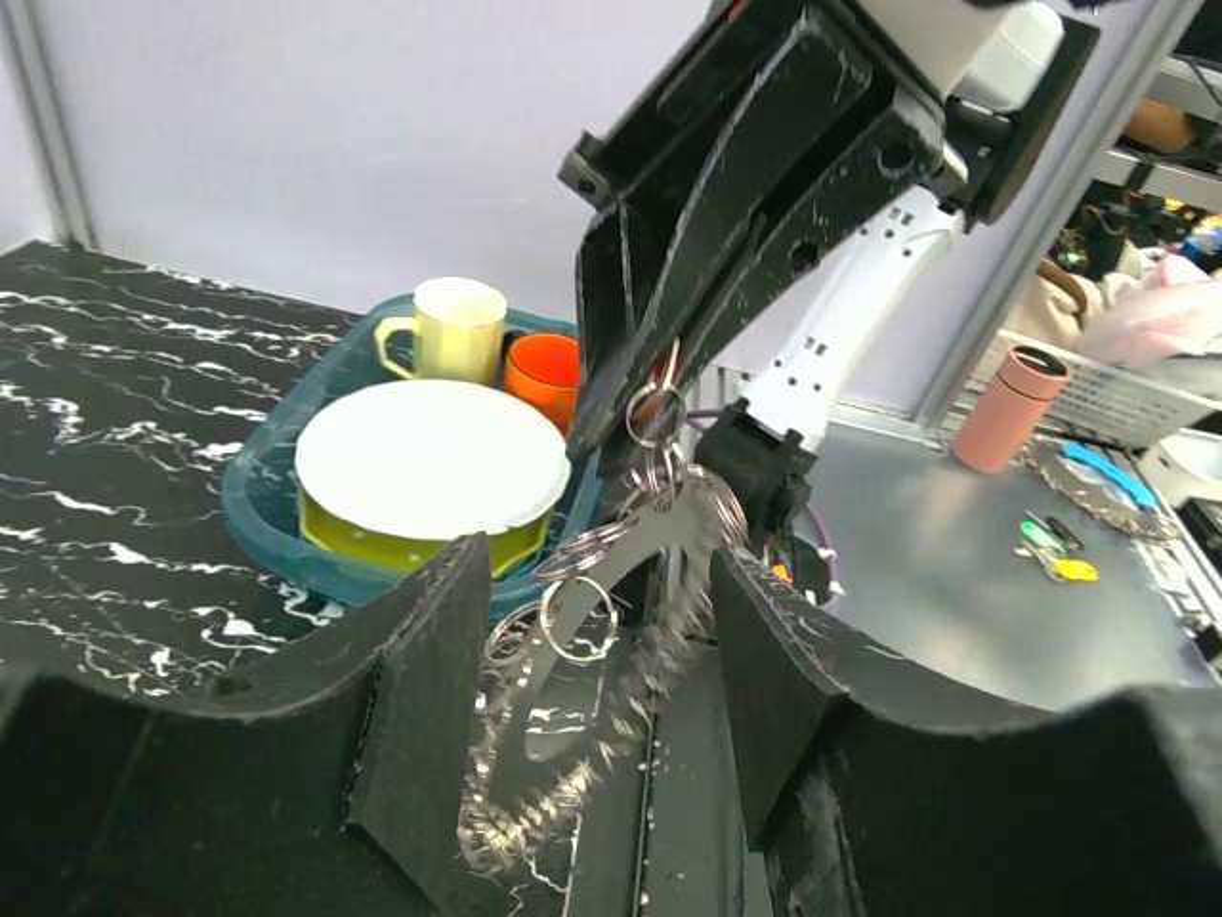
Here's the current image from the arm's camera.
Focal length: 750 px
- in camera coordinates (x right, y down, z forward), what is the position of the yellow cup? use meters.
= -0.137, -0.120, 0.642
- In meters, what is the displacement from the camera's optical center to the tiny blue plastic-headed key? Use the axes x right, y down, z forward.
= 0.568, -0.019, 0.915
